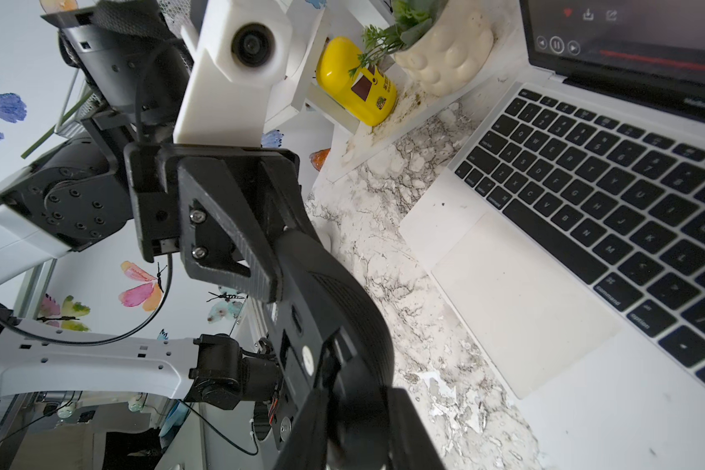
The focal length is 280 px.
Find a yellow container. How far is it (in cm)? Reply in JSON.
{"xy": [365, 92], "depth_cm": 41.6}
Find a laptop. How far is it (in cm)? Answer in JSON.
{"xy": [576, 230], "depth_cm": 21.8}
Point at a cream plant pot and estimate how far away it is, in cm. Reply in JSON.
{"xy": [445, 58], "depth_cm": 31.4}
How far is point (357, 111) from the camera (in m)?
0.439
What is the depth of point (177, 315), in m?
0.689
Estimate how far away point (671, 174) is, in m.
0.185
